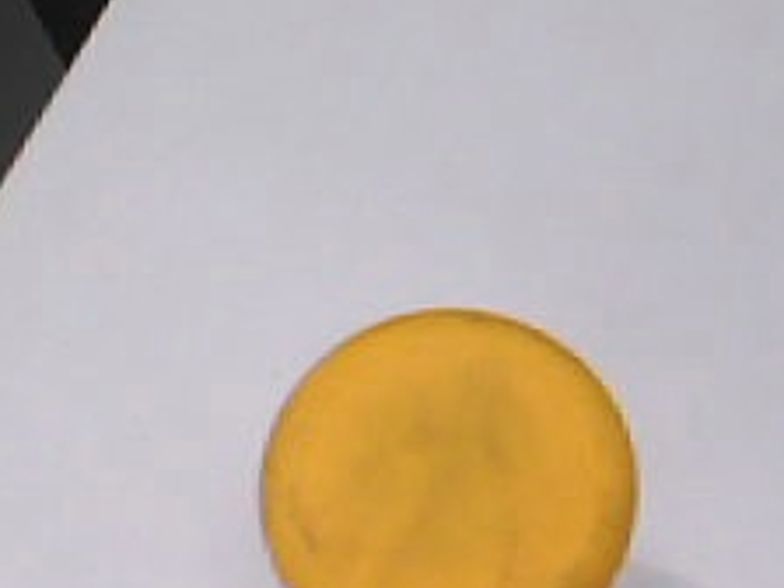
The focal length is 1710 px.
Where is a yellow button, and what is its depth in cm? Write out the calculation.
Position in the image: (446, 467)
Opposite edges: (264, 493), (635, 493)
Size in pixels = 635 − 264 = 371 px
Actual size ≈ 3.7 cm
Depth = focal length × actual size ÷ size in pixels = 1710 × 3.7 ÷ 371 = 17.1 cm
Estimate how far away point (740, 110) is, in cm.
26.6
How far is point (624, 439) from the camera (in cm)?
17.4
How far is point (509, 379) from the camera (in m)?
0.173
